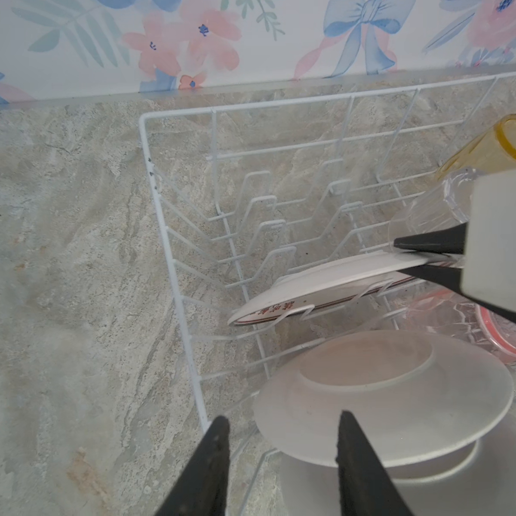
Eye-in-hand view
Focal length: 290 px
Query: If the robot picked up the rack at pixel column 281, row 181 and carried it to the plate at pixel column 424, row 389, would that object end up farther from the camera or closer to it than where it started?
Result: closer
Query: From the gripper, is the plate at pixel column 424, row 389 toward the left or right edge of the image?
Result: right
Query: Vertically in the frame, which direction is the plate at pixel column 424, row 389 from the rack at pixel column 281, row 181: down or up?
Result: down
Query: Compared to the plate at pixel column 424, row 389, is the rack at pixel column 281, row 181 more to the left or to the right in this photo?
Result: left
